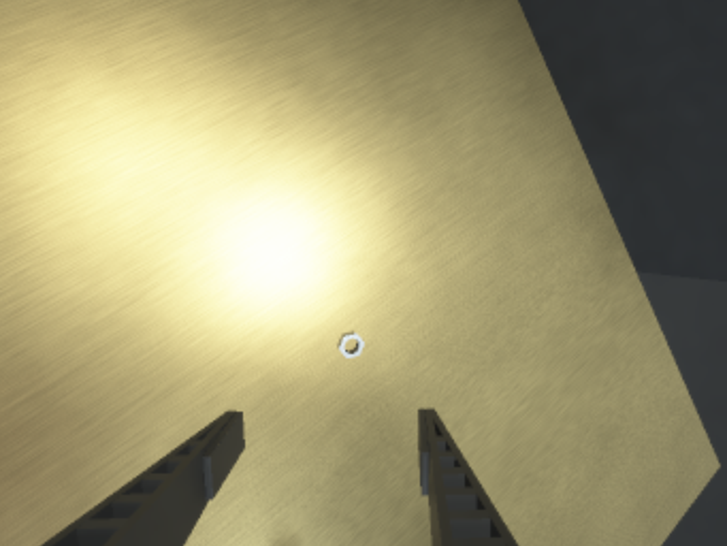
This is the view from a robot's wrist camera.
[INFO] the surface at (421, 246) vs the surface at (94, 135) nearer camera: The surface at (94, 135)
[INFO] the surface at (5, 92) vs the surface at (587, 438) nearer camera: The surface at (5, 92)
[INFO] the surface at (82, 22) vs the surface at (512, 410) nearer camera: The surface at (82, 22)
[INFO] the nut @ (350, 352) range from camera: 22.9 centimeters
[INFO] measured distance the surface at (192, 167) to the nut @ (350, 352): 12.7 centimeters
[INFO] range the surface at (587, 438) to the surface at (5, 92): 40.0 centimeters
